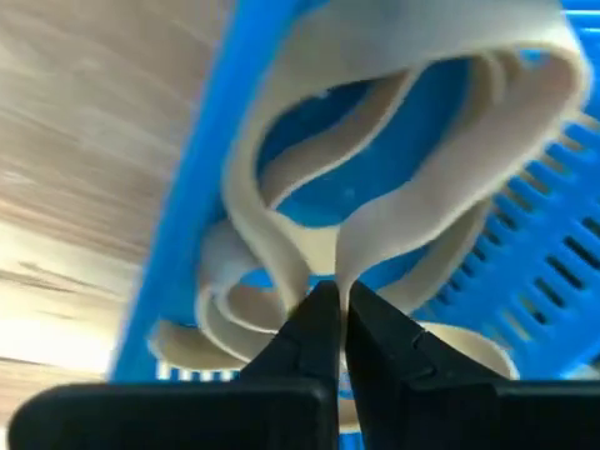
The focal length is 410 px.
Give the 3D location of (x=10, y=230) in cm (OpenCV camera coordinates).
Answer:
(-7.9, 0.2, 11.1)

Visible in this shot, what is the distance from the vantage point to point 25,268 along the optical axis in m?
0.12

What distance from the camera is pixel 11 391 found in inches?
5.86

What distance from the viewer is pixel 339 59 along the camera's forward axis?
0.09m

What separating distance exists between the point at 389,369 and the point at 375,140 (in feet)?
0.24

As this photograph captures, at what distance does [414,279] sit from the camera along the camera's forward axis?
0.474 feet

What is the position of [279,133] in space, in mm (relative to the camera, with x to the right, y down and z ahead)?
(-6, -25, 112)

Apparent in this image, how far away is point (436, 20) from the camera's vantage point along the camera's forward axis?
8.3cm

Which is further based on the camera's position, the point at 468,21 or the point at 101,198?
the point at 101,198

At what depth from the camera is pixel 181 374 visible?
0.444 ft

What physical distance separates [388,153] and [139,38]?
0.07 meters

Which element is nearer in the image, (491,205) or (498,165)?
(498,165)

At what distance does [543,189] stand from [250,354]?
10.5cm

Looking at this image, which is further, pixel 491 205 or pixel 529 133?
pixel 491 205

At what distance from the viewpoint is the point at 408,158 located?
0.13m

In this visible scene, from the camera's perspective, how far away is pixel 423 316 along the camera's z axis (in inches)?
5.90
